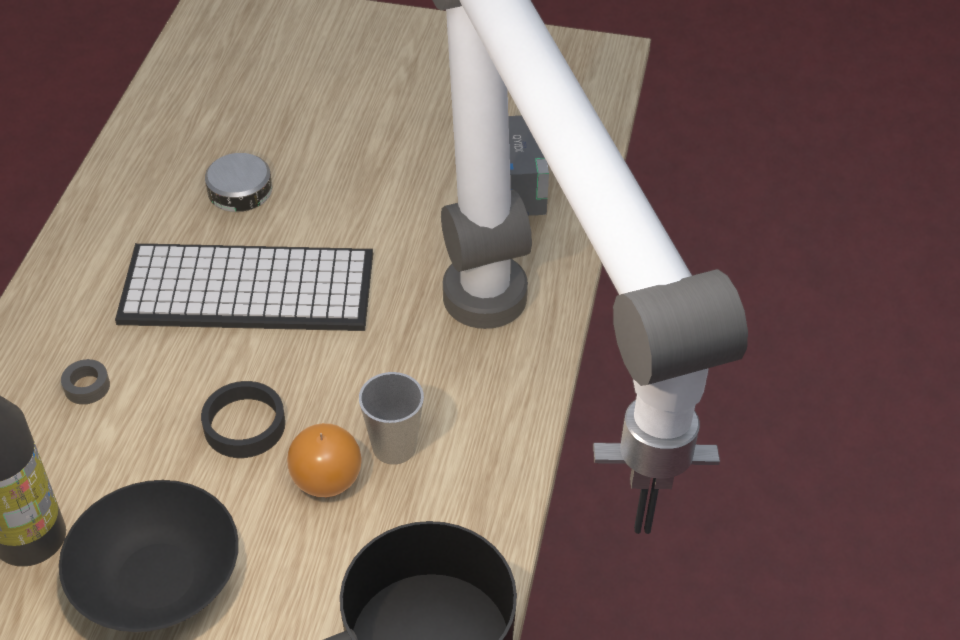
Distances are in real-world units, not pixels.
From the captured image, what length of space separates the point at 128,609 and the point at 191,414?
25.8 centimetres

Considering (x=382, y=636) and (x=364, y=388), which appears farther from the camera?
(x=364, y=388)

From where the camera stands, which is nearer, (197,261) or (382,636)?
(382,636)

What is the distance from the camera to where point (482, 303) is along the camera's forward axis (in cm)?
168.7

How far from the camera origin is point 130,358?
167.1 cm

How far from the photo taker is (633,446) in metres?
1.242

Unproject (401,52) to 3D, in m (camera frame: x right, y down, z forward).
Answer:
(-0.115, -0.392, 2.067)

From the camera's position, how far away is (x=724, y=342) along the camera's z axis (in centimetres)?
114.4

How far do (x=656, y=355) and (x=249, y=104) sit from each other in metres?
1.031

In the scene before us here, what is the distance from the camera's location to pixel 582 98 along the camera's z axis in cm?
129.0

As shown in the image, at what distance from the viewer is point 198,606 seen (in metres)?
1.423

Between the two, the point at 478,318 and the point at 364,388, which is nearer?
the point at 364,388

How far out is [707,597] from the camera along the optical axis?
8.355 ft

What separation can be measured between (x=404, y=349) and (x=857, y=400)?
145.4cm

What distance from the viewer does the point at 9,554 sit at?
146.3 centimetres

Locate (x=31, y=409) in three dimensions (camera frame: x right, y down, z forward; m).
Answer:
(-0.515, 0.103, 1.619)

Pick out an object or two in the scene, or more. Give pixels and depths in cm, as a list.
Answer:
- bowl (148, 556): 148.4 cm

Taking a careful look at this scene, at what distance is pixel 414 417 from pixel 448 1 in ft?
1.431
